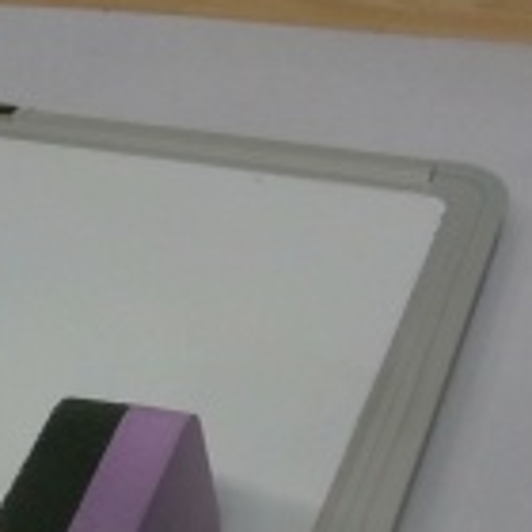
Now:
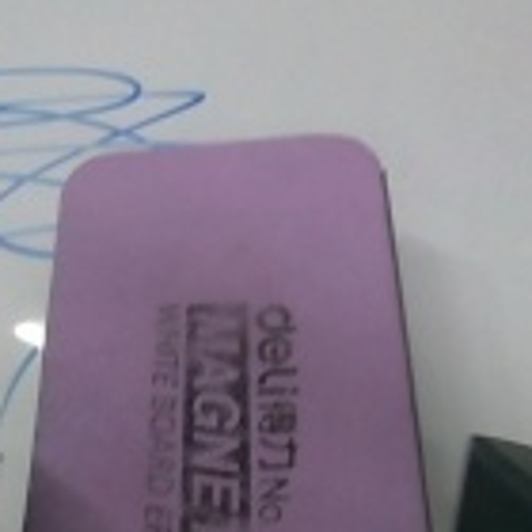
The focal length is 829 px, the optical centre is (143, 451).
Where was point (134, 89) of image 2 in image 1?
out of view
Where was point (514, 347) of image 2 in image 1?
[14, 334]
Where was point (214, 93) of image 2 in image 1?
out of view
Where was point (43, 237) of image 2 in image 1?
out of view
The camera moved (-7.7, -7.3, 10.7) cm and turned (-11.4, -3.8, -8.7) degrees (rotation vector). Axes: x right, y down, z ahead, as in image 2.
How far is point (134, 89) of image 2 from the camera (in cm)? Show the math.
Match in image 1: out of view, so can't triangulate
Depth by eye ~ 18.3 cm
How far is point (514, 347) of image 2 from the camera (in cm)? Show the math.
Match in image 1: (14, 334)
Lens distortion: small
Corrected for the turn = (14, 334) rotated by (11.4, 3.8, 8.7) degrees = (97, 145)
Disparity in x = 97 - 514 = -417 px
Pixels from centre = 97 - 143 = -46 px
Depth = (focal length * move right - pixels from centre * move ahead) / disparity = (829 * (-7.7) - (-46) * 10.7) / (-417) = (-6383.3 - (-492.2)) / (-417) = -5891.1 / (-417) = 14.1 cm
